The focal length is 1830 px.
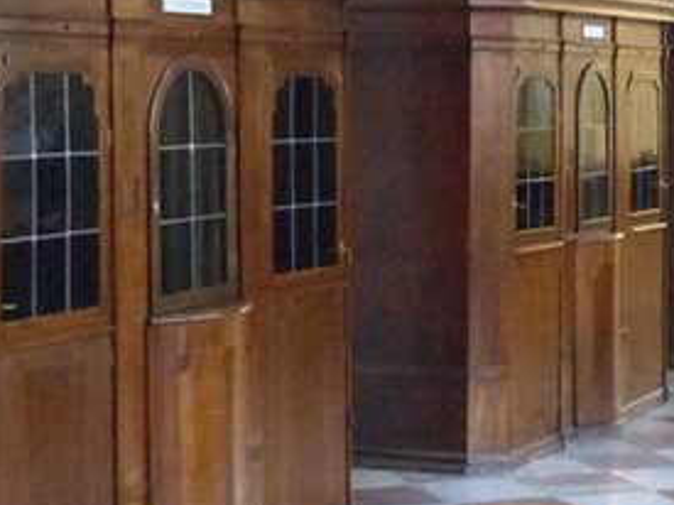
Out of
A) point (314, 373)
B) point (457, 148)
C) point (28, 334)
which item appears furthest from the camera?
point (457, 148)

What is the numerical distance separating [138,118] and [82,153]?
0.80 feet

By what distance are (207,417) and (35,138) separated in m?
1.11

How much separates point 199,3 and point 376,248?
2387 mm

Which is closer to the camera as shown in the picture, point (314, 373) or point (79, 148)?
point (79, 148)

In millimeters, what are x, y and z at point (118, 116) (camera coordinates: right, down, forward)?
(-616, -389, 5337)

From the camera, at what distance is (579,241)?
819cm

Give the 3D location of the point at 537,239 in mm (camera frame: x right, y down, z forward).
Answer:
(860, -56, 7852)

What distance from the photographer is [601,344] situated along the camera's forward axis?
843 centimetres

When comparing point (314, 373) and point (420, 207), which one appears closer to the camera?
point (314, 373)

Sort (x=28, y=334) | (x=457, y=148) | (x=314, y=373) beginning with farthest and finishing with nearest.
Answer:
(x=457, y=148) → (x=314, y=373) → (x=28, y=334)

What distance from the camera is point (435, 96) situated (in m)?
7.60

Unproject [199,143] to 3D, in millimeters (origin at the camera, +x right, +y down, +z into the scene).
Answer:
(-417, -337, 5727)

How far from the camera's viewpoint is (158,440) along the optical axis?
5.59 m

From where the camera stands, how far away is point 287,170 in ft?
20.3

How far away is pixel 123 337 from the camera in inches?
214

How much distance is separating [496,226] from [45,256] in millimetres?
2828

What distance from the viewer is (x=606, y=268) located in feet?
27.6

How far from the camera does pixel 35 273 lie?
16.9 feet

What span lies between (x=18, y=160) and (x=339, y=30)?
1.68 metres

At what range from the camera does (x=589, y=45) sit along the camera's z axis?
8161mm

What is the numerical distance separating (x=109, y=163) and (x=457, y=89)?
8.30 feet
